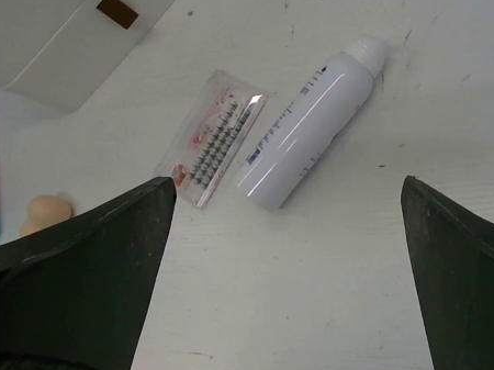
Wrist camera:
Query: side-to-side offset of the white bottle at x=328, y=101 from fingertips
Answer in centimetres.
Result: right by 2.2
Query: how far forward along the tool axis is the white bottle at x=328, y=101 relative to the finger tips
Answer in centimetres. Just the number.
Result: 14.2
